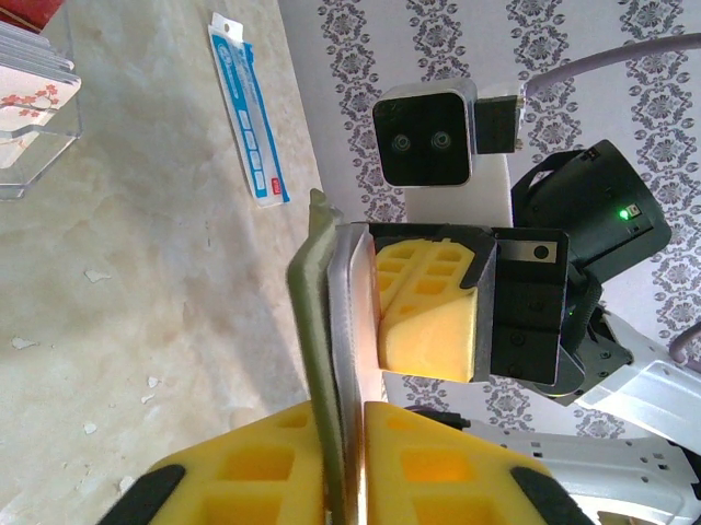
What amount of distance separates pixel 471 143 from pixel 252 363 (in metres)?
0.265

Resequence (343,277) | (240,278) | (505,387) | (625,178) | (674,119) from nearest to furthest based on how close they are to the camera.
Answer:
1. (343,277)
2. (625,178)
3. (240,278)
4. (674,119)
5. (505,387)

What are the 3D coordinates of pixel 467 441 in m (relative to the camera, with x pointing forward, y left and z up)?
(0.072, -0.021, -0.030)

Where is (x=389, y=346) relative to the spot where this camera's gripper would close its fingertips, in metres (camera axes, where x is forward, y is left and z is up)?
(0.041, -0.014, 0.009)

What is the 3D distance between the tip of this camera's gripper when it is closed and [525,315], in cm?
12.4

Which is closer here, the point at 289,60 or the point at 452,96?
the point at 452,96

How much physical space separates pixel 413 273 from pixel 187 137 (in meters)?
0.256

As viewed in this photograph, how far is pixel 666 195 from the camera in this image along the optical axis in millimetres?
599

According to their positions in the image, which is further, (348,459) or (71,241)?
(71,241)

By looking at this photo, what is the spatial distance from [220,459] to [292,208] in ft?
1.525

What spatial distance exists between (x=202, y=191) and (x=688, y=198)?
644 mm

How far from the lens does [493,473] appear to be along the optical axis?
63 mm

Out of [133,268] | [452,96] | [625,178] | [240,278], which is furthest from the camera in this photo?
[240,278]

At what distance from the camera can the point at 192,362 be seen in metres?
0.295

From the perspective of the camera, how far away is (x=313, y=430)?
7.6 cm

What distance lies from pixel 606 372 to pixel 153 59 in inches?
15.36

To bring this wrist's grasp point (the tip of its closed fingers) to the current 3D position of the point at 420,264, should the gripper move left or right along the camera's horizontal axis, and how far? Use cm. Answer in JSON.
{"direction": "right", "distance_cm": 2.9}

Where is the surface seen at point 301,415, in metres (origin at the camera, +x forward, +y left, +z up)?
(0.083, 0.008, -0.029)

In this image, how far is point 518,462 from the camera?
6.5 centimetres

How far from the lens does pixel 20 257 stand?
19.5 centimetres

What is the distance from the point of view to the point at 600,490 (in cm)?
36.5

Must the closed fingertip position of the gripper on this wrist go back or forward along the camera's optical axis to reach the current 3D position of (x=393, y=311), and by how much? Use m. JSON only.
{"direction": "forward", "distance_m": 0.047}

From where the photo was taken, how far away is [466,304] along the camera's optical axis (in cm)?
14.0

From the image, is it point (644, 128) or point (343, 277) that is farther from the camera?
point (644, 128)

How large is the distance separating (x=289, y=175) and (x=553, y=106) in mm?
394

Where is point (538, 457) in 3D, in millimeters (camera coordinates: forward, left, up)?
(382, -175, -172)

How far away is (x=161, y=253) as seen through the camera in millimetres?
286
